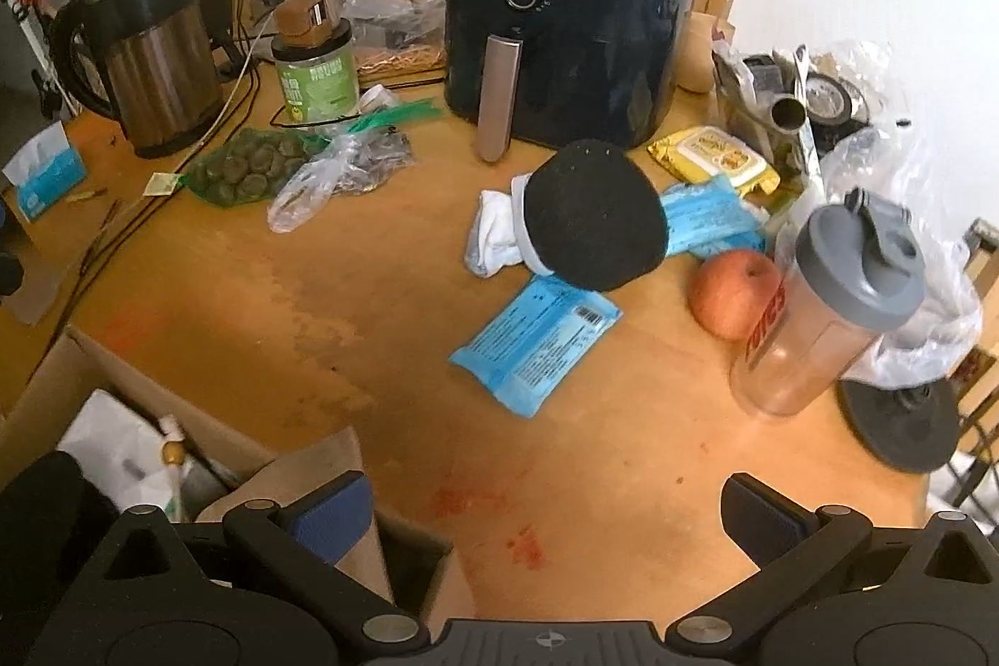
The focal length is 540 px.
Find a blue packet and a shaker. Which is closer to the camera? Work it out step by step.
Blue packet: at (535, 343), depth ≈ 40.2 cm
Shaker: at (820, 316), depth ≈ 29.0 cm
Compare the depths: 29.0 < 40.2
Closer: shaker
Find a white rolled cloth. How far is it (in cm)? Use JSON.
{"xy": [497, 233], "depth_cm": 42.4}
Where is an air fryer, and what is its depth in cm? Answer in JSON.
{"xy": [577, 16], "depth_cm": 41.0}
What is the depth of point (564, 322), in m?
0.415
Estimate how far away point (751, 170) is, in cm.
49.8
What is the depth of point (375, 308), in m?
0.425
